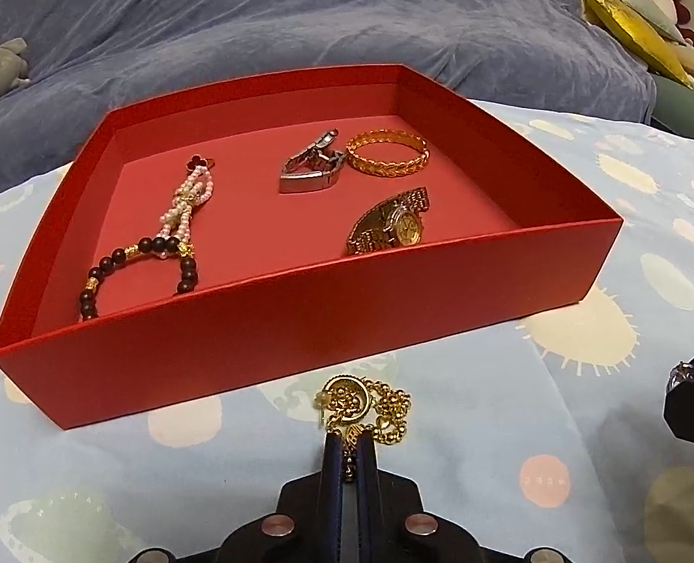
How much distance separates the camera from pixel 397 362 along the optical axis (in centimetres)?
14.8

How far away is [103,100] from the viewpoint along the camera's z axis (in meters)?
0.63

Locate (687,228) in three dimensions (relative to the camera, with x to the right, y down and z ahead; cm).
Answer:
(27.4, -5.8, 24.2)

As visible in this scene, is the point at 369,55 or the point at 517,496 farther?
the point at 369,55

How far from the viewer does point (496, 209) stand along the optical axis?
0.23m

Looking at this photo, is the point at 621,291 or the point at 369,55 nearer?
the point at 621,291

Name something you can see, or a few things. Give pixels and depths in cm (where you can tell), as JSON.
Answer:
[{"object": "gold chain necklace", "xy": [361, 407]}, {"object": "bead bracelet", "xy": [142, 268]}, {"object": "gold bangle", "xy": [387, 151]}, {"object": "blue-covered sofa", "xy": [285, 7], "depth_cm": 88.9}, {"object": "gold watch", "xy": [392, 224], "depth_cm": 18.4}, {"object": "red tray", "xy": [285, 326], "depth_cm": 12.4}]

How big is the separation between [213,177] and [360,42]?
0.62 metres

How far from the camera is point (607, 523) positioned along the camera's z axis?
9.7 centimetres

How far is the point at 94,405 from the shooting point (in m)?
0.12

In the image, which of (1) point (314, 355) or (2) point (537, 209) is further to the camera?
(2) point (537, 209)

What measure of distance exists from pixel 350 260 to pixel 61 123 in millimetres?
815

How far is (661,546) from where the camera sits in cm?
8.6

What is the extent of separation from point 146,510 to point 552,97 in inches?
41.32

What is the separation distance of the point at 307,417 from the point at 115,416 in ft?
0.24

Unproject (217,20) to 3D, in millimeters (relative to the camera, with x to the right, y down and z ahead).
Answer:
(-333, -702, 863)

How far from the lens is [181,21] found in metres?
0.85

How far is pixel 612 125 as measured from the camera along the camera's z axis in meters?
0.40
